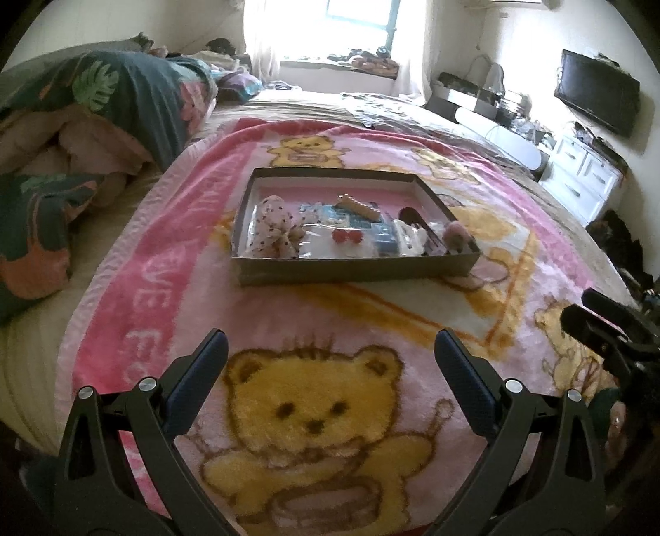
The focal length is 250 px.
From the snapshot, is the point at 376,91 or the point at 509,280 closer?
the point at 509,280

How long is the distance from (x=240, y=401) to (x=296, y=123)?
711mm

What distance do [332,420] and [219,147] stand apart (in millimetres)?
584

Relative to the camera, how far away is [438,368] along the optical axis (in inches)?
8.11

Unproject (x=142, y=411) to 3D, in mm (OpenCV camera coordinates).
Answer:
(-55, 44, 50)

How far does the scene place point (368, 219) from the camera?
0.371m

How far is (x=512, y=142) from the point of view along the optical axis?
143.0 centimetres

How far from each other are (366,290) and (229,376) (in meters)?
0.167

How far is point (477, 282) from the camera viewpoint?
0.309m

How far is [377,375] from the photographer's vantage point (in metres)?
0.201

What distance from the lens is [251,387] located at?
18.1cm

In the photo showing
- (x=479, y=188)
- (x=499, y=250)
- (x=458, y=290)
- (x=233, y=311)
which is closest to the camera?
(x=233, y=311)

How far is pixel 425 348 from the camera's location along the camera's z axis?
0.735ft

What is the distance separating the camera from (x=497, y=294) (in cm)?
29.3

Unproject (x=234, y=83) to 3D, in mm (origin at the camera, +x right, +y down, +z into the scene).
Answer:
(-480, -915, 992)

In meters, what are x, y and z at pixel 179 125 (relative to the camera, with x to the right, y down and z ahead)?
(-0.308, -0.282, 0.400)

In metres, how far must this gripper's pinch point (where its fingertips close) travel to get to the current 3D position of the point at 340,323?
0.113

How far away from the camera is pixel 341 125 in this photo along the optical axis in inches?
27.78

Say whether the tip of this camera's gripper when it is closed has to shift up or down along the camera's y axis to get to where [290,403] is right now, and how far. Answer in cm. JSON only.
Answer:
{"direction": "down", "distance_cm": 7.4}

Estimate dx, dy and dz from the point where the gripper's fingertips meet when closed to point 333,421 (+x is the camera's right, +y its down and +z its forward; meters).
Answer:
(0.004, 0.087, 0.037)

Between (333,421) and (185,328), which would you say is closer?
(333,421)

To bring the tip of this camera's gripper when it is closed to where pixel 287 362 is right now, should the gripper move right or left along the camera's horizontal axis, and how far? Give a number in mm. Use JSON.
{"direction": "left", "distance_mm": 35}

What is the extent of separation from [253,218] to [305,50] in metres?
2.943

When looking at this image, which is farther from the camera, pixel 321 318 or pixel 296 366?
pixel 321 318

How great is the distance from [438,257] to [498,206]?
377mm

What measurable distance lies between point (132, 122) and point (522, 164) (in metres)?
2.141

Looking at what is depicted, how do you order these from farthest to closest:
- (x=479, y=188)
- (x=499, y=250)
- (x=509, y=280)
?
(x=479, y=188)
(x=499, y=250)
(x=509, y=280)
